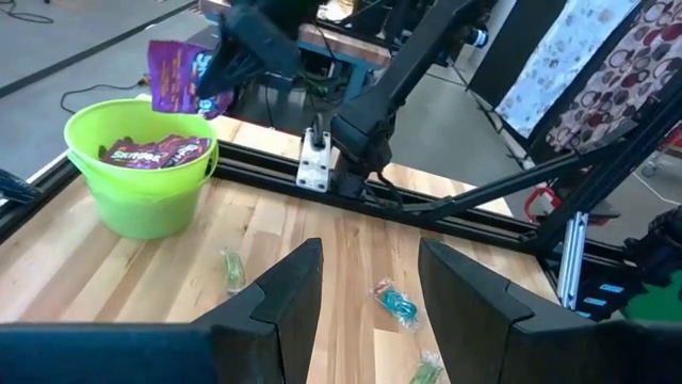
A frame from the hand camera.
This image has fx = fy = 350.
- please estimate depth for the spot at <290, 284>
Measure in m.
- 0.073 metres
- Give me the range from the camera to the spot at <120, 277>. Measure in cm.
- 36.3 centimetres
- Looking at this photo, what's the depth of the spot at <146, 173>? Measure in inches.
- 13.3 inches
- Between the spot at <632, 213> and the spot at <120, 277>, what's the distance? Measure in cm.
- 336.3 centimetres
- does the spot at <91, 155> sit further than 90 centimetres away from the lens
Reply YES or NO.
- NO
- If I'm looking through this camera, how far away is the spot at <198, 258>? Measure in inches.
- 16.2 inches
